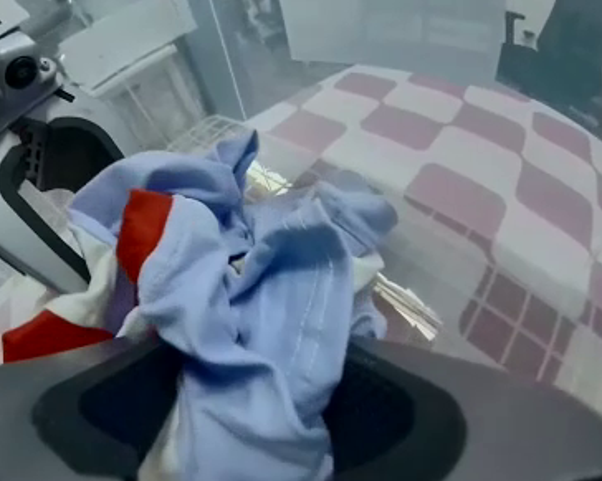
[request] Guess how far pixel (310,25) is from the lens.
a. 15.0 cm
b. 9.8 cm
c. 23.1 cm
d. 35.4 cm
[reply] a
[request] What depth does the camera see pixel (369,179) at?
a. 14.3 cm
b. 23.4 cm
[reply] b
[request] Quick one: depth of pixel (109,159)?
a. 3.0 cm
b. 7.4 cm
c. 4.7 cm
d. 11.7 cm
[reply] d
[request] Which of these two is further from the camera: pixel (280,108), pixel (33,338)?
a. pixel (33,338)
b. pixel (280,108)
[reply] b
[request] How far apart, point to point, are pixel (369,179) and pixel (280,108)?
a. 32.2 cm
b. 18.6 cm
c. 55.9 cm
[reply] b
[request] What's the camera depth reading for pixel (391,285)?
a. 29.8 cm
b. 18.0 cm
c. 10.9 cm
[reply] b
